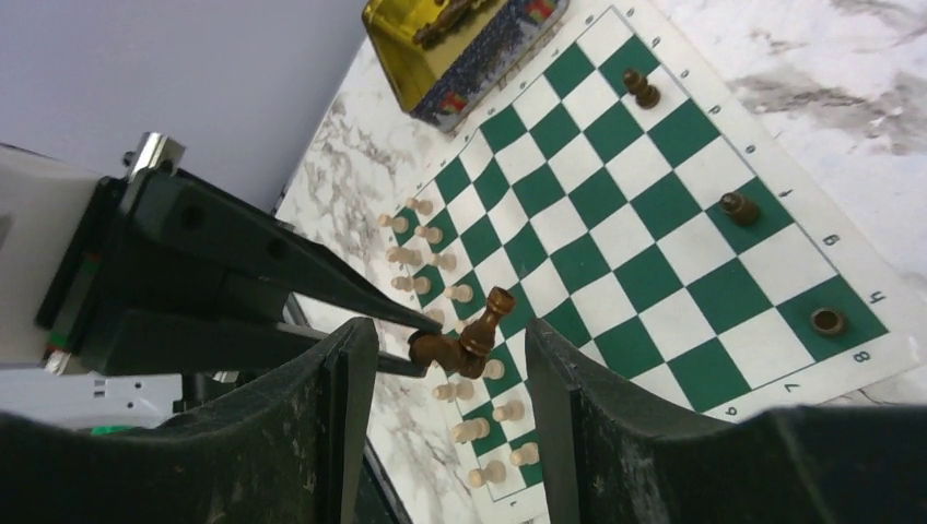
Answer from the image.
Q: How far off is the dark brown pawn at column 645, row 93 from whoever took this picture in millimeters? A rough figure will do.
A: 337 millimetres
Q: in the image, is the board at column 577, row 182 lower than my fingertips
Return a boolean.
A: false
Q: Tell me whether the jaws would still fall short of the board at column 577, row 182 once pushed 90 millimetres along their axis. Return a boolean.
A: true
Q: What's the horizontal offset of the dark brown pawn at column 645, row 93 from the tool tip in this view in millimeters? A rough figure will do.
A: right 134 millimetres
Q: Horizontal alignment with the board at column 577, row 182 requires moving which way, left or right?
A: right
